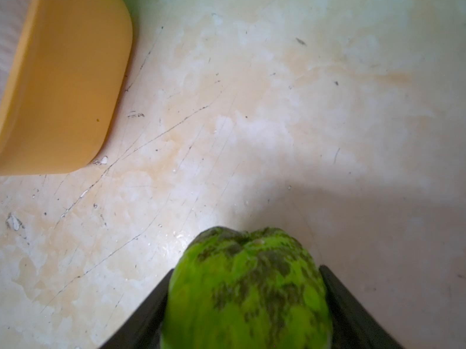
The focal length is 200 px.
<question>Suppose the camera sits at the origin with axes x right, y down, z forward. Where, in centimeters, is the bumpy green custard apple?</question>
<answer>[0.1, 3.6, 6.2]</answer>
